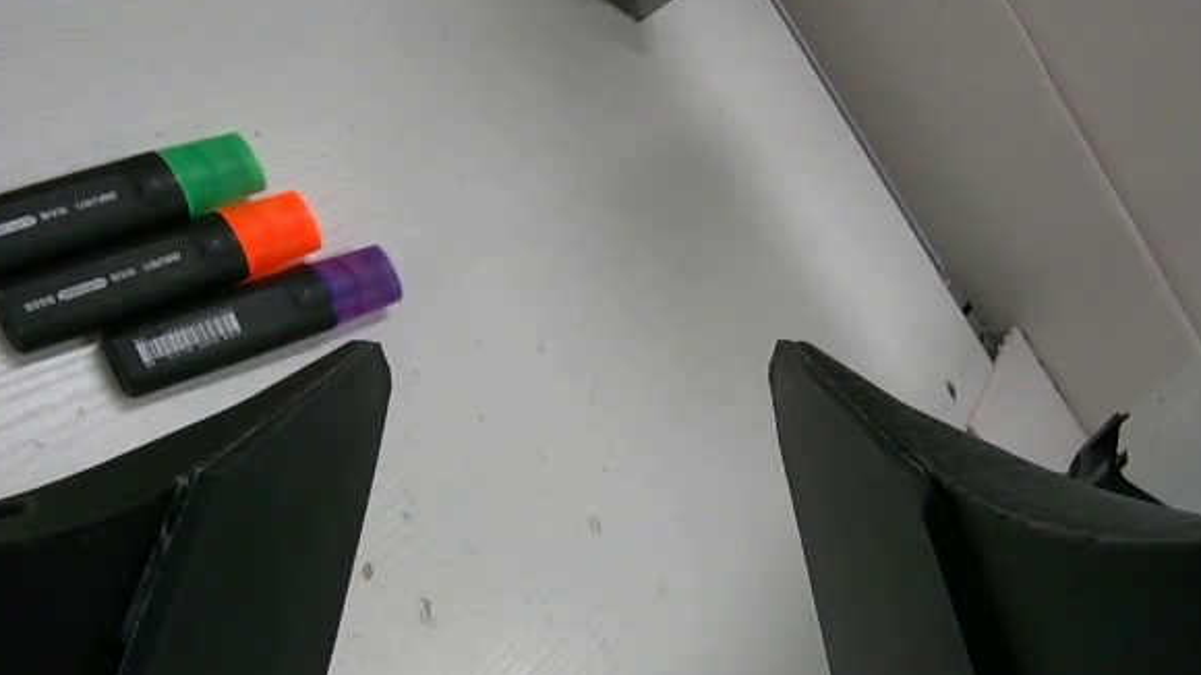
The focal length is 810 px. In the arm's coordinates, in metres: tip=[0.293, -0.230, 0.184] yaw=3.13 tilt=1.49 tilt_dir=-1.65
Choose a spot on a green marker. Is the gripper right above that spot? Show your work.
Green marker: pixel (15, 230)
Where the gripper would land: (255, 547)
Gap right in the image ≈ -0.096 m
Gap up in the image ≈ 0.076 m
Image right, in the arm's axes = (cos(yaw), sin(yaw)) = (cos(3.13), sin(3.13)) = (-1.000, 0.012)
Image up, in the arm's axes = (-sin(yaw), cos(yaw)) = (-0.012, -1.000)
Move = gap right * image right + gap up * image up = -0.096 * (-1.000, 0.012) + 0.076 * (-0.012, -1.000) = (0.095, -0.077) m
New position = tip + move = (0.293, -0.230) + (0.095, -0.077) = (0.388, -0.307) m
Length of the move = sqrt(0.095^2 + (-0.077)^2) = 0.122 m
Lined up (within 0.02 m)? 0.122 >= 0.02, so no
